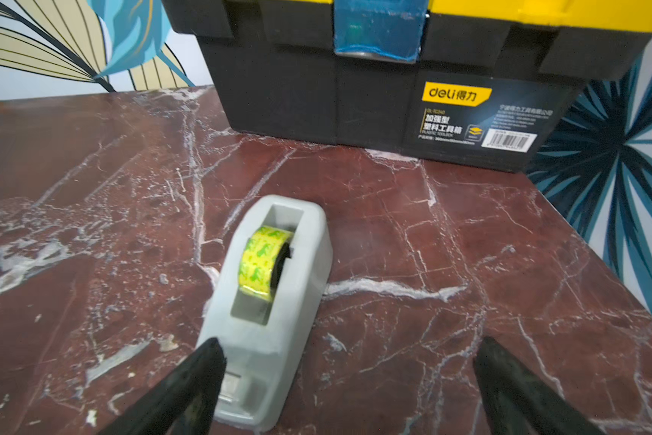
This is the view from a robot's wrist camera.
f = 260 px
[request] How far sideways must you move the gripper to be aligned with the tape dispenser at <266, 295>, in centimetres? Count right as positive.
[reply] -4.5
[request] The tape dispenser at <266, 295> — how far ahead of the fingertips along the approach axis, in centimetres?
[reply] 4.0
